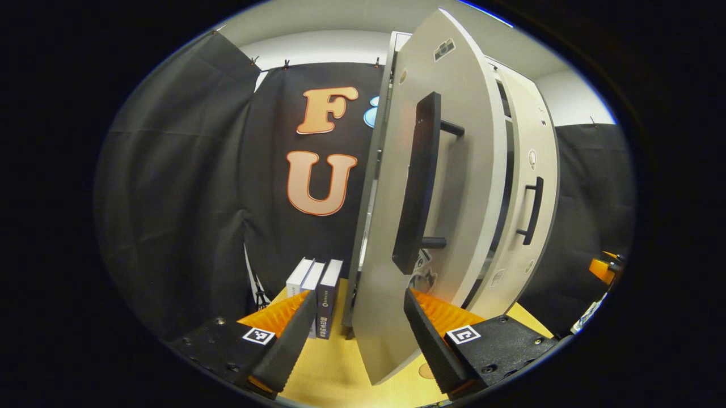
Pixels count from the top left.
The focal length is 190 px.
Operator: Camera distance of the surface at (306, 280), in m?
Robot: 0.394 metres
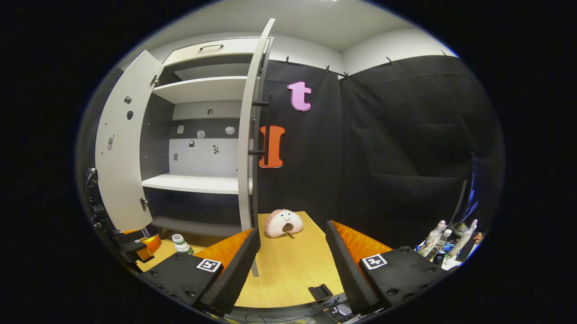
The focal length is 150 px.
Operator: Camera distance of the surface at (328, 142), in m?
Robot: 1.080 metres
